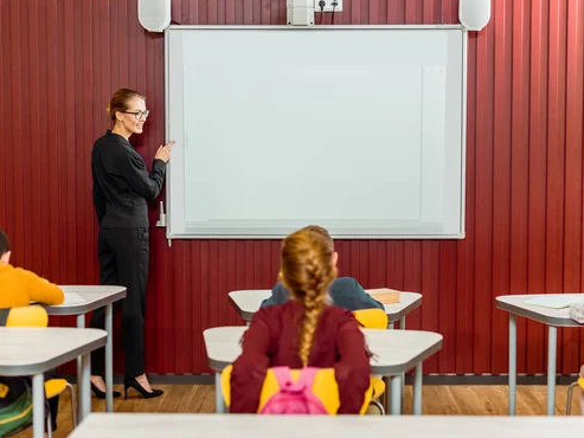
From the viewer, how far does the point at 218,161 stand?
4.29 m

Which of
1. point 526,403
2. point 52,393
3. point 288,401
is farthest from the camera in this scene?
point 526,403

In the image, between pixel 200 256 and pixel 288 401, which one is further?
pixel 200 256

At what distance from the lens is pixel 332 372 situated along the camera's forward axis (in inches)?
70.5

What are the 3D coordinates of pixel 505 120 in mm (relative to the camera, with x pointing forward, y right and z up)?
(4220, 1341, 622)

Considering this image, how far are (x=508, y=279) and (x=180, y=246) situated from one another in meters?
2.11

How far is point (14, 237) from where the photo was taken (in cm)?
437

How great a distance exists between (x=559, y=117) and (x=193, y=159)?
2.32m

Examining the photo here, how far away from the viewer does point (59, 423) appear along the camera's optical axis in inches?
141

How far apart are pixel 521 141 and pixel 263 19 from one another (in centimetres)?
180

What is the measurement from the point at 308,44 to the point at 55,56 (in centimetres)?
159

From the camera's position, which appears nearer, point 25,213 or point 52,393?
point 52,393

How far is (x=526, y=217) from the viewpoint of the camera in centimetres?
426

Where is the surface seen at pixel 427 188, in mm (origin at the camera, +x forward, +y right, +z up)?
(4253, 854, 191)

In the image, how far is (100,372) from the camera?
13.4ft

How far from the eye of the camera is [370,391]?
2.13 metres

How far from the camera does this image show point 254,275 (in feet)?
14.1

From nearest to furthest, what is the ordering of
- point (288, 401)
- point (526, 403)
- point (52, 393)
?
point (288, 401) < point (52, 393) < point (526, 403)

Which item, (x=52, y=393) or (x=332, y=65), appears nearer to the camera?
(x=52, y=393)

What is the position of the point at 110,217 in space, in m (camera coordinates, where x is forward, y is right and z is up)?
(4.00, -1.06, 0.01)

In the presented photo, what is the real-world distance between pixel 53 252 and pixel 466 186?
105 inches

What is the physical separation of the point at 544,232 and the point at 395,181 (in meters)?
1.01

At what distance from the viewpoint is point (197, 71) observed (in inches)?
167
